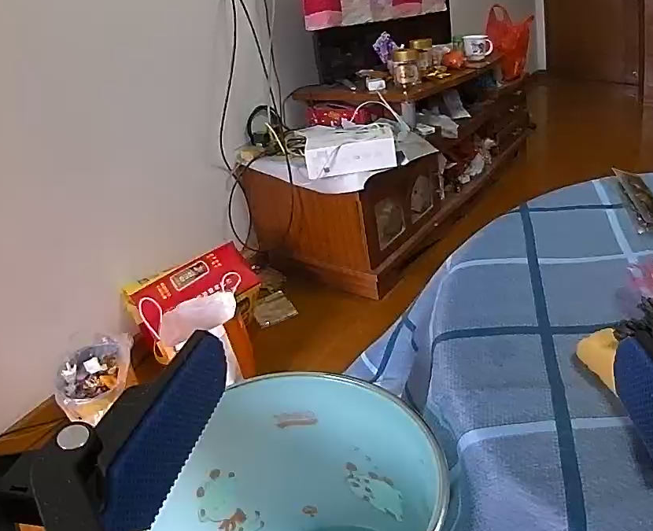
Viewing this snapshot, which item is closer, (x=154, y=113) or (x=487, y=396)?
(x=487, y=396)

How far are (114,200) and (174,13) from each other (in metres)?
0.55

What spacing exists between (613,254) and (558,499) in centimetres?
30.1

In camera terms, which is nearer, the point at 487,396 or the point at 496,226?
the point at 487,396

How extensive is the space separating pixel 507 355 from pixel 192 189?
1257mm

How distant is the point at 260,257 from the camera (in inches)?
66.35

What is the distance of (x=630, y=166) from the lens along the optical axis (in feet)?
6.67

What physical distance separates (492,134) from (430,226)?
2.115 ft

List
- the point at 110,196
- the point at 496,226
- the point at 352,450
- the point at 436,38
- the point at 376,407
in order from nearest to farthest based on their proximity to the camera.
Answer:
the point at 376,407
the point at 352,450
the point at 496,226
the point at 110,196
the point at 436,38

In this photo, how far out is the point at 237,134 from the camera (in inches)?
59.74

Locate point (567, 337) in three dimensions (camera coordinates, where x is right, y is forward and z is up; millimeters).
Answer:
(190, 355, -62)

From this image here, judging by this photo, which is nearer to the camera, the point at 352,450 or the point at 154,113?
the point at 352,450

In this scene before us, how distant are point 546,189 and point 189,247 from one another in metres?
1.49

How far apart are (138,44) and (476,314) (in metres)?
1.20

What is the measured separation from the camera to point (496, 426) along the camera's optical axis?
297 millimetres

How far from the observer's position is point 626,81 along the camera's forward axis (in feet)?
10.45

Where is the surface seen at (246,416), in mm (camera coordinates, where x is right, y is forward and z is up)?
(-71, 398, -128)

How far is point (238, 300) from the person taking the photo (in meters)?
1.29

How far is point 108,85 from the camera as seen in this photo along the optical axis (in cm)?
115.5

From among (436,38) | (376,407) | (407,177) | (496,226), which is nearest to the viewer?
(376,407)

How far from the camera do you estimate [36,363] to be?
1.15 m

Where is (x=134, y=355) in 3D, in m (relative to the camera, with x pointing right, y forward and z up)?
(-0.567, 1.337, -0.271)

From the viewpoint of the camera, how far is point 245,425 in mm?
400
